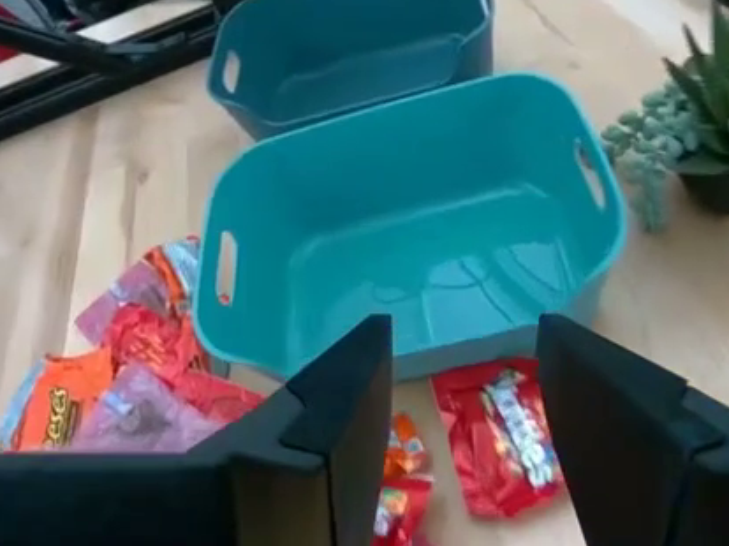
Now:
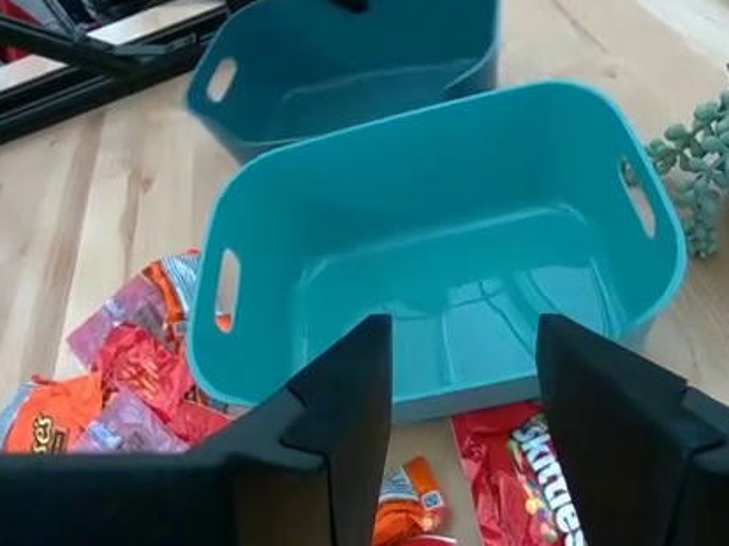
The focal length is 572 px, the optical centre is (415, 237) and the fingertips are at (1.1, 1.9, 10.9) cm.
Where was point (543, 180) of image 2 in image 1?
[510, 164]
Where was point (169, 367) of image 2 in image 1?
[173, 341]
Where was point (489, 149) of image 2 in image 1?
[464, 136]
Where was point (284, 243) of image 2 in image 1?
[279, 226]
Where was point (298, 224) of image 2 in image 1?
[292, 208]
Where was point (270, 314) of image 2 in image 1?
[267, 289]
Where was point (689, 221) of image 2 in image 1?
[639, 196]
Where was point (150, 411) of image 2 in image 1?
[158, 380]
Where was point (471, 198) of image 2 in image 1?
[448, 180]
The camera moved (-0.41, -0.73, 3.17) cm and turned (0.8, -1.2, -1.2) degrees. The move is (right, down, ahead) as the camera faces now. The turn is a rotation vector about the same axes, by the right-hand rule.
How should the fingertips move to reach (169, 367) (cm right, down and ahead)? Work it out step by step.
In image 1: (173, 341)
Lens distortion: small
Corrected for the turn = (173, 341) rotated by (-0.8, 1.2, 1.2) degrees = (184, 343)
Disparity in y = 343 - 367 = -24 px
Pixels from centre = 343 - 237 = 106 px
Depth = (focal length * move down - pixels from centre * move ahead) / disparity = (572 * (-0.73) - 106 * 3.17) / (-24) = (-417.56 - 336.02) / (-24) = -753.58 / (-24) = 31.4 cm
Right of the camera = (x - centre x) * depth / focal length = (169 - 415) * 31.4 / 572 = -13.5 cm
Down from the camera = (y - centre y) * depth / focal length = (367 - 237) * 31.4 / 572 = 7.1 cm
Offset = (right, down, depth) - fingertips = (-13.5, 7.1, 31.4) - (1.1, 1.9, 10.9) = (-14.6, 5.2, 20.5) cm
Would the fingertips close on that exact spot? no
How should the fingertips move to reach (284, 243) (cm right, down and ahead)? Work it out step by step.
In image 1: (279, 226)
Lens distortion: small
Corrected for the turn = (279, 226) rotated by (-0.8, 1.2, 1.2) degrees = (292, 231)
Disparity in y = 231 - 243 = -12 px
Pixels from centre = 231 - 237 = -6 px
Depth = (focal length * move down - pixels from centre * move ahead) / disparity = (572 * (-0.73) - (-6) * 3.17) / (-12) = (-417.56 - (-19.02)) / (-12) = -398.54 / (-12) = 33.2 cm
Right of the camera = (x - centre x) * depth / focal length = (284 - 415) * 33.2 / 572 = -7.6 cm
Down from the camera = (y - centre y) * depth / focal length = (243 - 237) * 33.2 / 572 = 0.3 cm
Offset = (right, down, depth) - fingertips = (-7.6, 0.3, 33.2) - (1.1, 1.9, 10.9) = (-8.7, -1.6, 22.3) cm
Would the fingertips close on that exact spot? no
